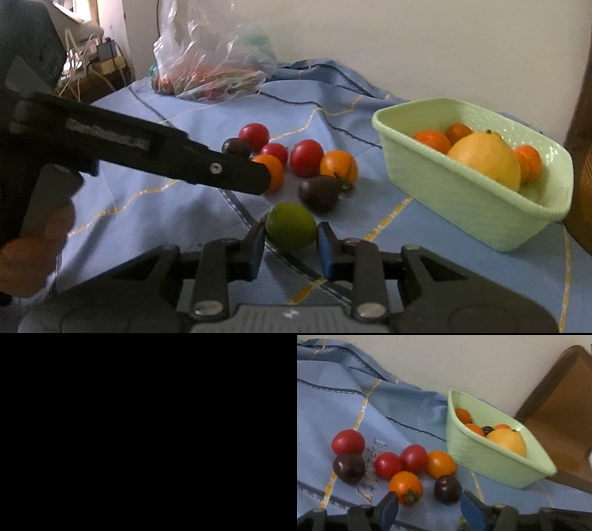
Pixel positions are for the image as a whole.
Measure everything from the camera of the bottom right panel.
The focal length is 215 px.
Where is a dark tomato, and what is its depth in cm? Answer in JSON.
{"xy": [448, 489], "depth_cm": 19.4}
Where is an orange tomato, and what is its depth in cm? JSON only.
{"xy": [405, 486], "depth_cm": 16.6}
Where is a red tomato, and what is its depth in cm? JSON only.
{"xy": [348, 442], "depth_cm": 17.9}
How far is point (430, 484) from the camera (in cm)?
21.8
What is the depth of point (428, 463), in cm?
21.9
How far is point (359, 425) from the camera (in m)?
0.239
